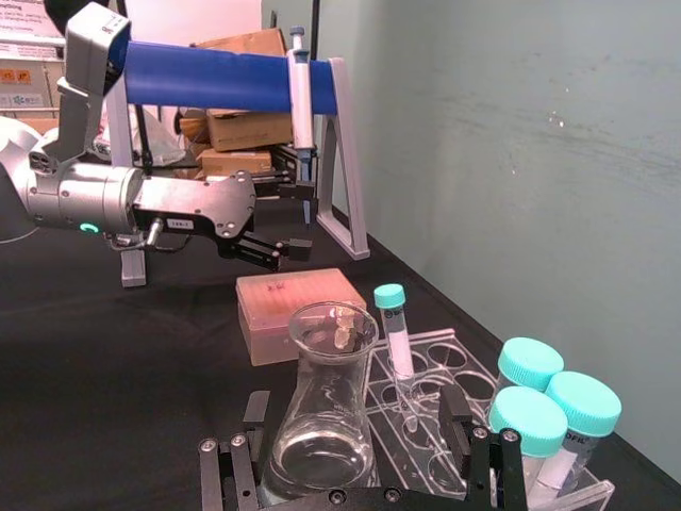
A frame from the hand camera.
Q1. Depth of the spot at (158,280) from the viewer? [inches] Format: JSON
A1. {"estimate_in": 20.4}

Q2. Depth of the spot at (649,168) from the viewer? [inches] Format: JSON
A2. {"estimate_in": 25.0}

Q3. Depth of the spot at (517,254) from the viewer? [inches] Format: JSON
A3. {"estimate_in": 35.0}

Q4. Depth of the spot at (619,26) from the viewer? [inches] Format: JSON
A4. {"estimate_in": 25.7}

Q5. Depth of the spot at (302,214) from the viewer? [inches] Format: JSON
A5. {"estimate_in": 30.7}

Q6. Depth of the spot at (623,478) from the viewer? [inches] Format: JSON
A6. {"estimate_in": 12.6}

